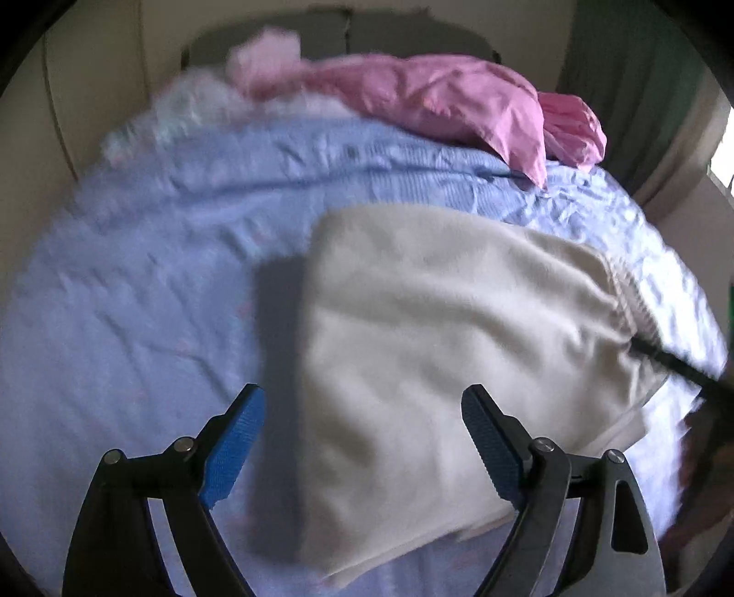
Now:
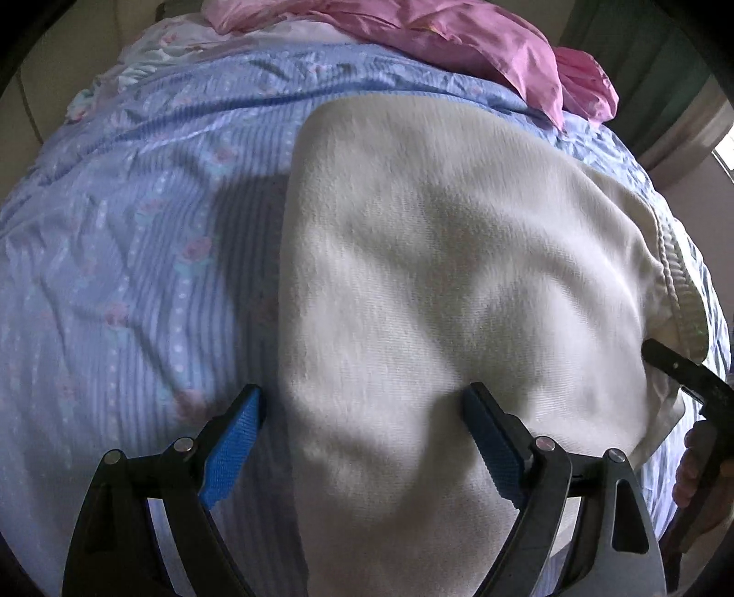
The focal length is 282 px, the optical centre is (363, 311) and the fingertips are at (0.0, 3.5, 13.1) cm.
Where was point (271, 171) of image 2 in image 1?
[296, 255]
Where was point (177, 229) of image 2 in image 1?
[227, 293]
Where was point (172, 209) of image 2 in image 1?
[221, 277]
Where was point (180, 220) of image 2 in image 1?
[229, 287]
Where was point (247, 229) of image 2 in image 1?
[280, 299]
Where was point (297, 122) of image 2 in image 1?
[313, 211]
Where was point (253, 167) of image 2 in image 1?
[281, 249]
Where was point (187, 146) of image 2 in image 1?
[229, 227]
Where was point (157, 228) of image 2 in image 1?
[211, 291]
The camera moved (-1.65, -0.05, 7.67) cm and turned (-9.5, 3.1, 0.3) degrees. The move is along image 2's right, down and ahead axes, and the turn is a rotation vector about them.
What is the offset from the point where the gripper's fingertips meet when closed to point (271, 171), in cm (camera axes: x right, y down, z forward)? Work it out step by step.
Match in image 1: (296, 255)
Lens distortion: too large to triangulate
Depth ≈ 16.7 cm
Right of the camera ≈ -6.2 cm
Down from the camera ≈ -9.4 cm
From the fingertips = (right, down, depth) - fingertips = (-6.2, -9.4, 16.7) - (0.0, 3.5, 13.1) = (-6.2, -12.9, 3.6) cm
Is that point where the fingertips would close? no
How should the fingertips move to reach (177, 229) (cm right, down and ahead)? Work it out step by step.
Match in image 1: (227, 293)
Lens distortion: too large to triangulate
Depth ≈ 14.3 cm
Right of the camera ≈ -11.7 cm
Down from the camera ≈ -5.1 cm
From the fingertips = (right, down, depth) - fingertips = (-11.7, -5.1, 14.3) - (0.0, 3.5, 13.1) = (-11.7, -8.6, 1.2) cm
Is that point where the fingertips would close? no
